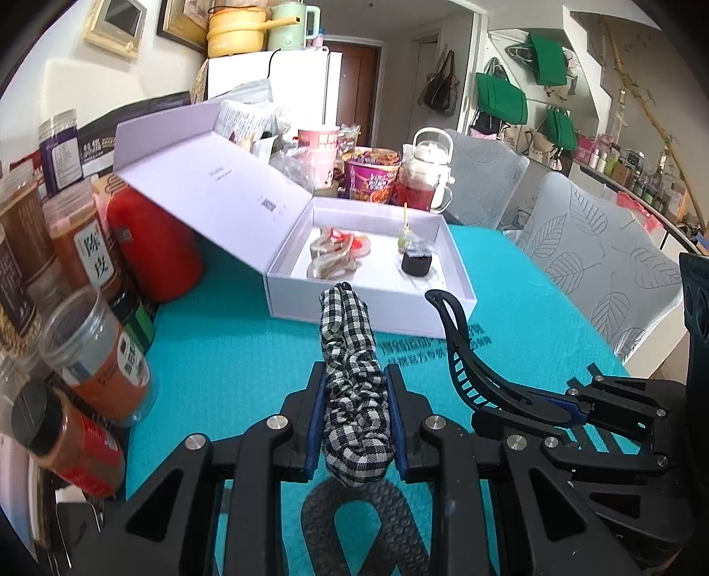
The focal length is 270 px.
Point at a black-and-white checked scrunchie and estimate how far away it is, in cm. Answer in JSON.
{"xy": [358, 445], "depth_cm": 8.2}
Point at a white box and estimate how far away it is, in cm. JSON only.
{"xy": [239, 203], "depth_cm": 29.2}
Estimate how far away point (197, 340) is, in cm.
26.1
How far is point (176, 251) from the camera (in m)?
0.276
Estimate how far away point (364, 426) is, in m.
0.089
